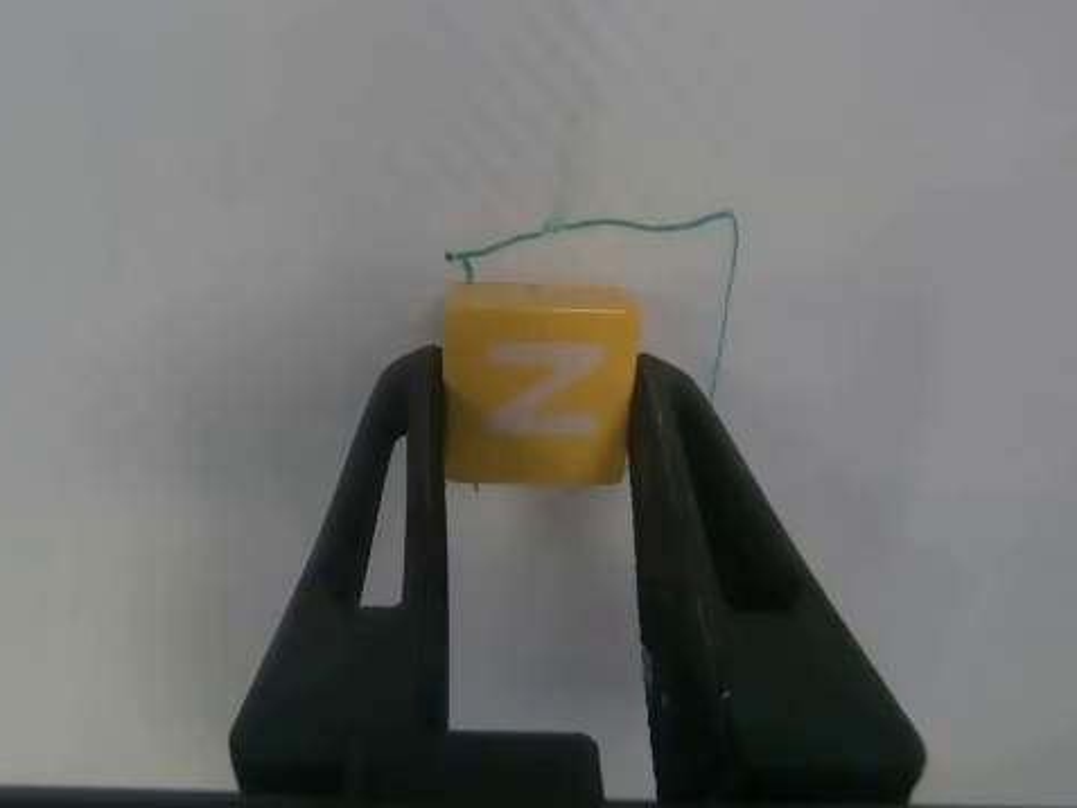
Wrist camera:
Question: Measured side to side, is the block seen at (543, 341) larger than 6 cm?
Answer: nope

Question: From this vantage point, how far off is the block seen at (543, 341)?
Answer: Depth: 111 mm.

